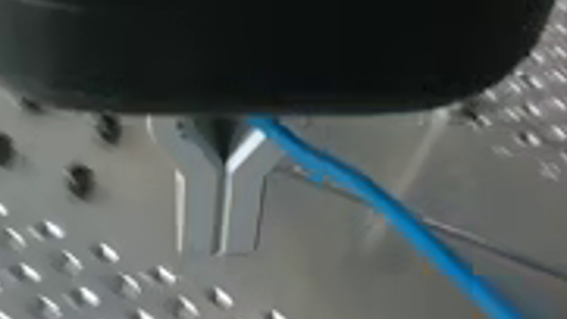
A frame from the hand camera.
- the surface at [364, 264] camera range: 13.4 in
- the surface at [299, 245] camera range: 13.3 in
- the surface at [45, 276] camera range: 11.5 in
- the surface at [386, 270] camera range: 13.5 in
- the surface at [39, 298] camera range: 11.3 in
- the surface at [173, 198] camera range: 13.1 in
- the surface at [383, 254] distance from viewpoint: 13.7 in
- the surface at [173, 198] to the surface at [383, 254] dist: 3.1 in
